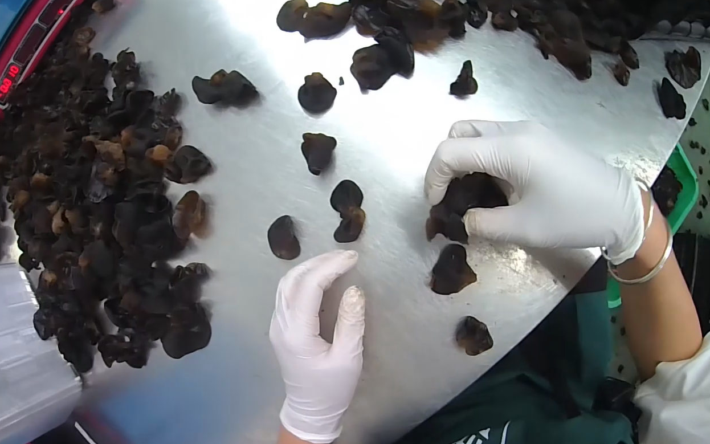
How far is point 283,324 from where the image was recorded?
0.234m

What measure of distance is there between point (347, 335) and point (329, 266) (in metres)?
0.050

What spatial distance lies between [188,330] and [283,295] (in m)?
0.122

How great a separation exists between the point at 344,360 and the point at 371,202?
131 millimetres

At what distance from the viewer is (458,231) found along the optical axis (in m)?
0.217

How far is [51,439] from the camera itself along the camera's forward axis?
30.5cm

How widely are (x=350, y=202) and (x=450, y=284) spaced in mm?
104

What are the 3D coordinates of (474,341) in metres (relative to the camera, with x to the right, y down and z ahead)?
(0.098, 0.093, 0.258)

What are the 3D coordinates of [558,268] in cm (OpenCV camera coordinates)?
(18.3, 3.5, 27.3)

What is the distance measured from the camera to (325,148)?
0.291 m

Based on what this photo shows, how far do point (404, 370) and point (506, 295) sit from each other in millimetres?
111

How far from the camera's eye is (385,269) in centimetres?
29.2

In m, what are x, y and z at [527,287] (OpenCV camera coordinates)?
(0.151, 0.052, 0.274)

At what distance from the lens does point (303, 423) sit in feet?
0.786

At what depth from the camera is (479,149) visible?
0.179m

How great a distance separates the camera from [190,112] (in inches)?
12.75

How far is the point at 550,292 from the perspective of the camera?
0.270 m
